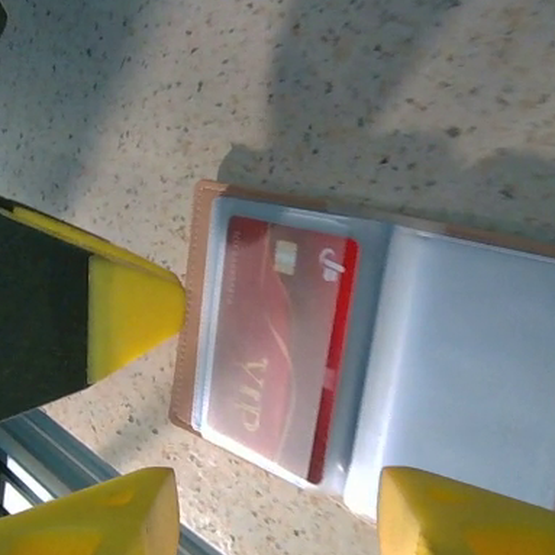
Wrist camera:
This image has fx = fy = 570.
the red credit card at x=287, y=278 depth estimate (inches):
7.6
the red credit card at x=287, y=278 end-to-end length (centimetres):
8.3
